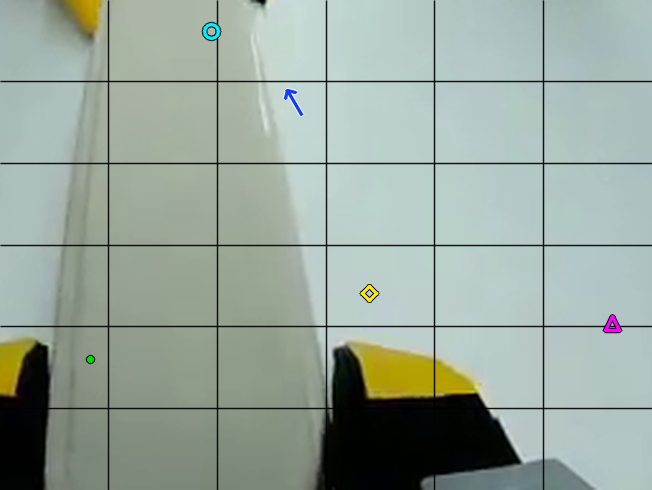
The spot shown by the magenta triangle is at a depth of 18cm.
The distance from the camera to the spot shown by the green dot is 10cm.
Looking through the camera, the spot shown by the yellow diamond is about 16cm away.
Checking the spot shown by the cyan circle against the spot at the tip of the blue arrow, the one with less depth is the spot shown by the cyan circle.
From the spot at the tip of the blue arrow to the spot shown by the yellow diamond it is 9cm.
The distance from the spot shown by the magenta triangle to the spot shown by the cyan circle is 18cm.
